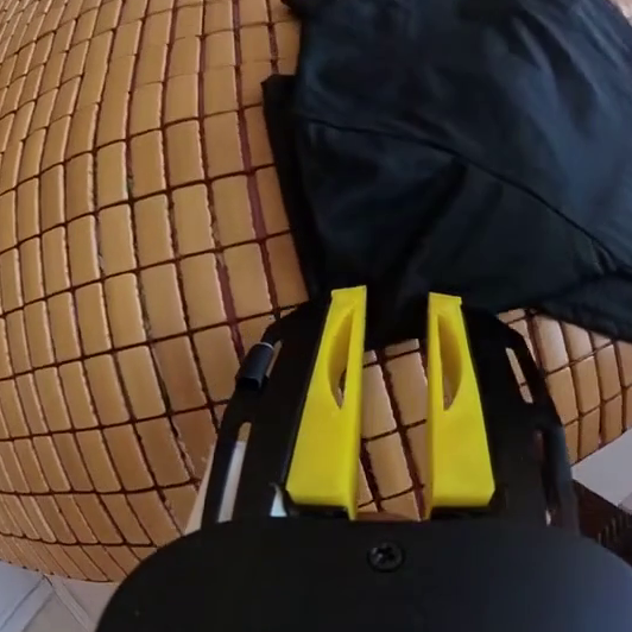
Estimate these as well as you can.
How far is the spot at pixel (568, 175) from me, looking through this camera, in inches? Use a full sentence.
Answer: The distance from the camera to the spot at pixel (568, 175) is 6.1 in.
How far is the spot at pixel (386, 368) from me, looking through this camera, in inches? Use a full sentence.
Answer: The distance from the camera to the spot at pixel (386, 368) is 6.6 in.
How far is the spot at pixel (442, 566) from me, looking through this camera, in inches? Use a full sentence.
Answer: The distance from the camera to the spot at pixel (442, 566) is 1.7 in.
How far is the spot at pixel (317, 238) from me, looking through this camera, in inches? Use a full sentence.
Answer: The distance from the camera to the spot at pixel (317, 238) is 6.4 in.
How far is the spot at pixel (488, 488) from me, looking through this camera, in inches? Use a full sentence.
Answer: The distance from the camera to the spot at pixel (488, 488) is 2.2 in.
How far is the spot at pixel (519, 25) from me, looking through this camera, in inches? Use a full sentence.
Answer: The distance from the camera to the spot at pixel (519, 25) is 6.1 in.
